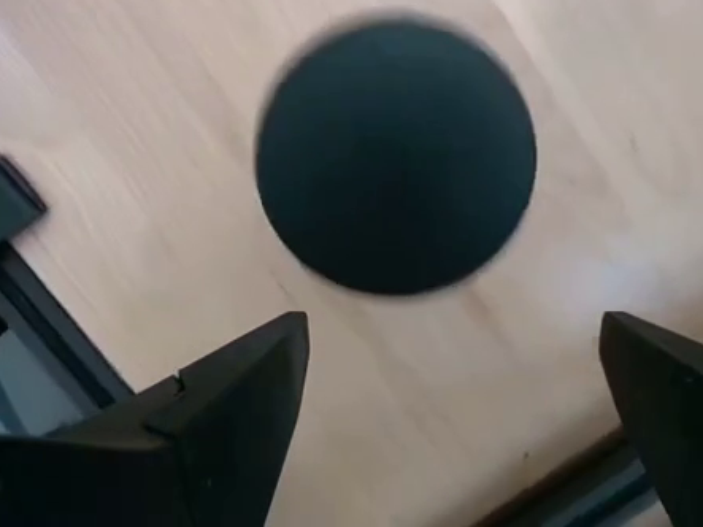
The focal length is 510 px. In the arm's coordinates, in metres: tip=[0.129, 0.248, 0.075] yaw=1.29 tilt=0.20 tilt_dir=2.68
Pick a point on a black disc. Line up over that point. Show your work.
Black disc: at (395, 143)
Spot straight below the gripper: (425, 257)
Error right in the picture ~ -0.012 m
Error up in the picture ~ 0.038 m
Picture right, in the arm's axes = (cos(yaw), sin(yaw)) = (cos(1.29), sin(1.29)) = (0.277, 0.961)
Picture up, in the arm's axes = (-sin(yaw), cos(yaw)) = (-0.961, 0.277)
Move = error right * picture right + error up * picture up = -0.012 * (0.277, 0.961) + 0.038 * (-0.961, 0.277) = (-0.040, -0.001) m
Target = tip + move = (0.129, 0.248) + (-0.040, -0.001) = (0.089, 0.247) m
Distance to move = sqrt((-0.040)**2 + (-0.001)**2) = 0.040 m
Already lined up (within 0.02 m)? 0.040 >= 0.02, so no
